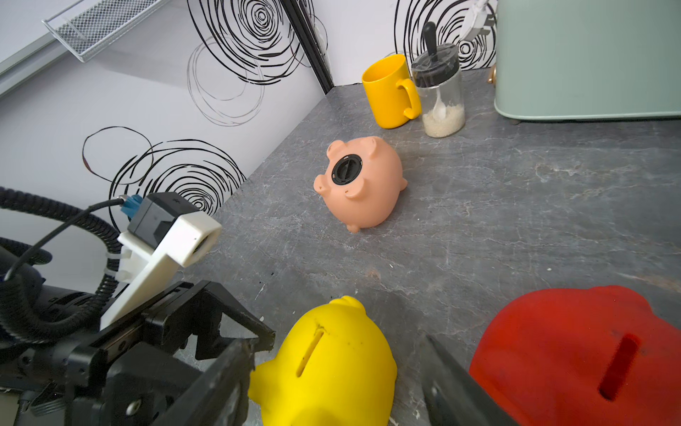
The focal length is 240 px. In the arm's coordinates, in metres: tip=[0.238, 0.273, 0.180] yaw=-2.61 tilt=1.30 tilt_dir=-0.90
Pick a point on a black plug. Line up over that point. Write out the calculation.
Black plug: at (346, 167)
Going straight down, the gripper lands at: (424, 416)
Gap right in the picture ≈ -0.019 m
Gap up in the picture ≈ 0.225 m
Picture right, in the arm's axes = (cos(yaw), sin(yaw)) = (cos(-2.61), sin(-2.61)) = (-0.862, -0.507)
Picture up, in the arm's axes = (-sin(yaw), cos(yaw)) = (0.507, -0.862)
Move = gap right × picture right + gap up × picture up = -0.019 × (-0.862, -0.507) + 0.225 × (0.507, -0.862) = (0.130, -0.184) m
New position = tip + move = (0.238, 0.273) + (0.130, -0.184) = (0.368, 0.089) m
Distance to move = √(0.130² + (-0.184)²) = 0.225 m
Lined up to begin with (within 0.02 m)? 0.225 ≥ 0.02, so no
